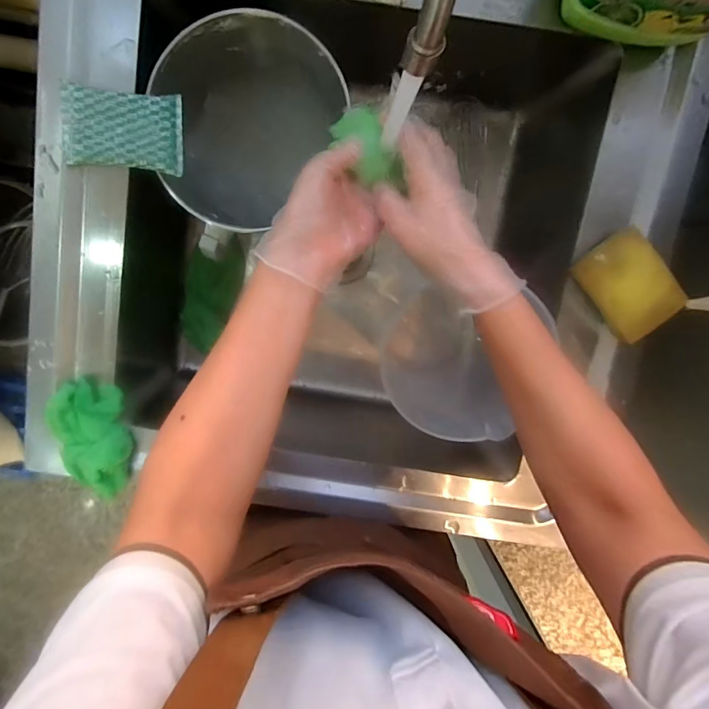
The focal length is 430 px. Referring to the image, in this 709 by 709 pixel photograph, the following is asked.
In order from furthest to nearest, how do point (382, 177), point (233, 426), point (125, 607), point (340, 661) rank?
1. point (382, 177)
2. point (233, 426)
3. point (340, 661)
4. point (125, 607)

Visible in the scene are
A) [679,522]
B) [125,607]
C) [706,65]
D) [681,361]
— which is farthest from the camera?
[681,361]

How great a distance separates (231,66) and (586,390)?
570 mm

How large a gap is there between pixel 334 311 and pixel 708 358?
1.651 ft

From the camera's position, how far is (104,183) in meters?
0.437

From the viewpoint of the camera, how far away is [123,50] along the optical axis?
1.352 feet

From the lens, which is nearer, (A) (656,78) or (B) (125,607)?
(B) (125,607)

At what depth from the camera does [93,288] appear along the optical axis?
0.467 m

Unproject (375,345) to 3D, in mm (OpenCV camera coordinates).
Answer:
(31, -21, 747)

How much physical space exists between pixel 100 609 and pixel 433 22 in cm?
35.4

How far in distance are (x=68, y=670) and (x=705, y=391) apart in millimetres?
717

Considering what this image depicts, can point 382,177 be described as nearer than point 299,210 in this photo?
No

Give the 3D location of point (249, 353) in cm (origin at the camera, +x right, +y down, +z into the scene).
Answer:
(-7.7, -0.2, 30.5)

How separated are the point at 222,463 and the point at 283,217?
0.190 m

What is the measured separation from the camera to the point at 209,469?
28.4cm

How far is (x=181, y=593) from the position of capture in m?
0.230

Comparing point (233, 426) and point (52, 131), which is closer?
point (233, 426)

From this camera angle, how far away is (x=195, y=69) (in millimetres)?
530

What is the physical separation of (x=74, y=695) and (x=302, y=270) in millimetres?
265

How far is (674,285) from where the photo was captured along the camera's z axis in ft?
1.575

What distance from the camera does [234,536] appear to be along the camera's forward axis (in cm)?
29.3

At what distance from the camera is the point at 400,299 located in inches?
28.46

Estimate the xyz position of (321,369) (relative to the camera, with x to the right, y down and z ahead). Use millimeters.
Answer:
(-63, 22, 754)
